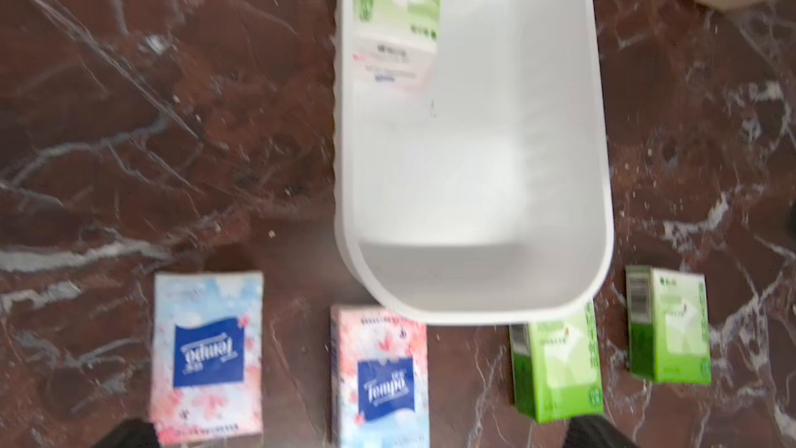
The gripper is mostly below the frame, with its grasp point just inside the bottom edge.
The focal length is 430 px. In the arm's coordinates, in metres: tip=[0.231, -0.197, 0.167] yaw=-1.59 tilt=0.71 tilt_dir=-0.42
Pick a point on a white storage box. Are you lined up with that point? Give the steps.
White storage box: at (474, 197)
Where the gripper would land if it went straight down: (271, 341)
Error right in the picture ≈ 0.136 m
Error up in the picture ≈ 0.084 m
Picture right, in the arm's axes = (cos(yaw), sin(yaw)) = (cos(-1.59), sin(-1.59)) = (-0.019, -1.000)
Picture up, in the arm's axes = (-sin(yaw), cos(yaw)) = (1.000, -0.019)
Move = error right × picture right + error up × picture up = 0.136 × (-0.019, -1.000) + 0.084 × (1.000, -0.019) = (0.081, -0.138) m
Target = tip + move = (0.231, -0.197) + (0.081, -0.138) = (0.312, -0.335) m
Distance to move = √(0.081² + (-0.138)²) = 0.160 m
Lined up (within 0.02 m)? 0.160 ≥ 0.02, so no
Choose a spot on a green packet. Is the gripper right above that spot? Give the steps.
Green packet: at (555, 351)
Where the gripper would land if it went straight down: (271, 341)
Error right in the picture ≈ 0.171 m
Error up in the picture ≈ -0.011 m
Picture right, in the arm's axes = (cos(yaw), sin(yaw)) = (cos(-1.59), sin(-1.59)) = (-0.019, -1.000)
Picture up, in the arm's axes = (-sin(yaw), cos(yaw)) = (1.000, -0.019)
Move = error right × picture right + error up × picture up = 0.171 × (-0.019, -1.000) + (-0.011) × (1.000, -0.019) = (-0.014, -0.171) m
Target = tip + move = (0.231, -0.197) + (-0.014, -0.171) = (0.217, -0.368) m
Distance to move = √((-0.014)² + (-0.171)²) = 0.172 m
Lined up (within 0.02 m)? 0.172 ≥ 0.02, so no
